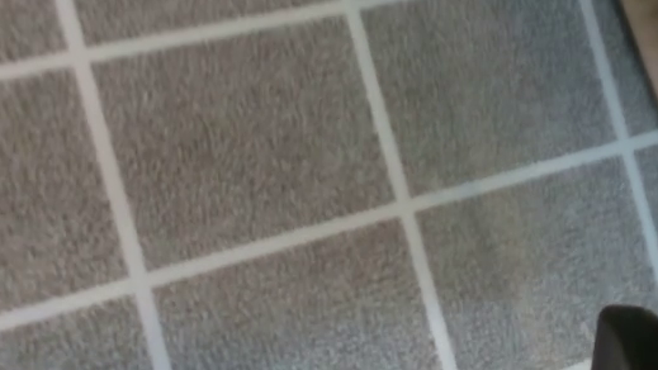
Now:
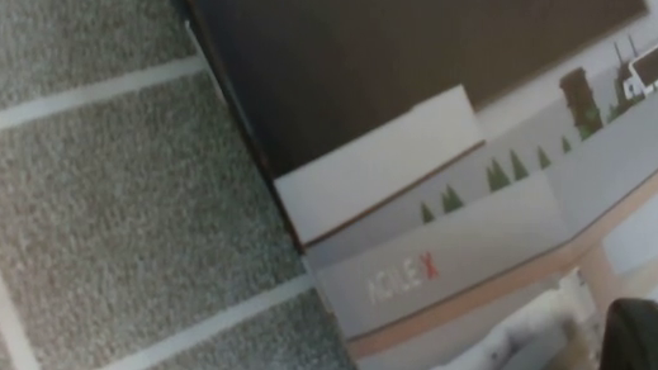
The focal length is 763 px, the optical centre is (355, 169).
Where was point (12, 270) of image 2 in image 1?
out of view
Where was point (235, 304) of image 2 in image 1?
out of view
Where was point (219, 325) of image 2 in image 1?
out of view
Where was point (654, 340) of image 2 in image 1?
on the gripper
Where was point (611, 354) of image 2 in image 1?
on the gripper
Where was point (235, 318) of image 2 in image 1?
out of view
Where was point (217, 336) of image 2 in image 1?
out of view
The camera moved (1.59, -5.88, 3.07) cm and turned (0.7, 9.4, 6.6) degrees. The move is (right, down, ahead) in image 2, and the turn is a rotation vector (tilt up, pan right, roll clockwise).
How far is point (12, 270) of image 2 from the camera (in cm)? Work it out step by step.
Match in image 1: out of view, so can't triangulate
Depth: about 10.5 cm
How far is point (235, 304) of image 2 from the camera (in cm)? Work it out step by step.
Match in image 1: out of view, so can't triangulate
Depth: about 11.7 cm
